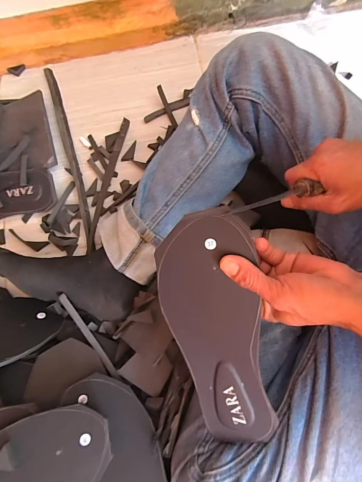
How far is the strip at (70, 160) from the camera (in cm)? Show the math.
Edges: (46, 68), (89, 251)
Real size ≈ 34.0 cm
Apparent size = √((89 - 46)² + (251 - 68)²) = 188 px
Focal length ≈ 290 px
Depth = focal length × real size / apparent size = 290 × 34.0 / 188 = 52.4 cm
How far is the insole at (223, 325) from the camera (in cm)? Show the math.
Edges: (199, 211), (228, 441)
Real size ≈ 23.4 cm
Apparent size = √((228 - 199)² + (441 - 211)²) = 232 px
Depth = focal length × real size / apparent size = 290 × 23.4 / 232 = 29.2 cm
